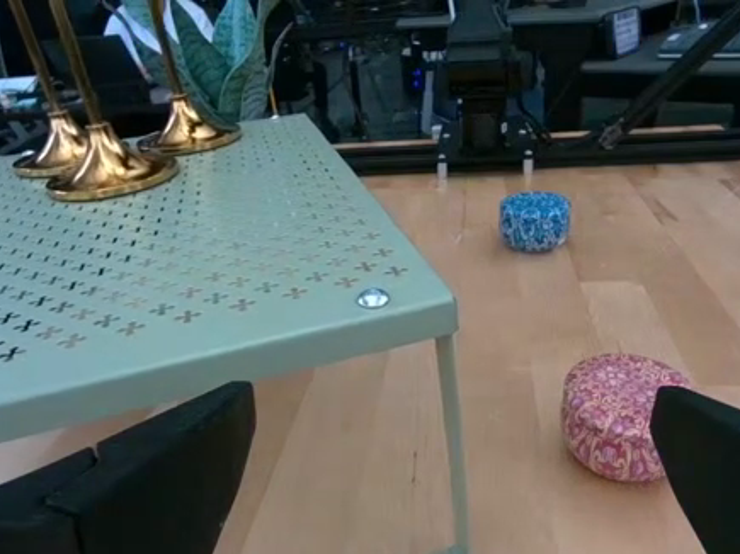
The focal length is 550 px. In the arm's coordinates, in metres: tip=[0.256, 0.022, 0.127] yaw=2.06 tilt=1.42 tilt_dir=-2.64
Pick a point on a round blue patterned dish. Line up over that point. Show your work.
Round blue patterned dish: pixel (533, 209)
Where the gripper would land: below the picture
Offset right in the picture ≈ 0.100 m
Offset up in the picture ≈ 0.384 m
Picture right, in the arm's axes = (cos(yaw), sin(yaw)) = (cos(2.06), sin(2.06)) = (-0.470, 0.883)
Picture up, in the arm's axes = (-sin(yaw), cos(yaw)) = (-0.883, -0.470)
Move = offset right × picture right + offset up × picture up = 0.100 × (-0.470, 0.883) + 0.384 × (-0.883, -0.470) = (-0.386, -0.092) m
New position = tip + move = (0.256, 0.022) + (-0.386, -0.092) = (-0.130, -0.070) m
Length of the move = √((-0.386)² + (-0.092)²) = 0.397 m
Already lined up (within 0.02 m)? 0.397 ≥ 0.02, so no
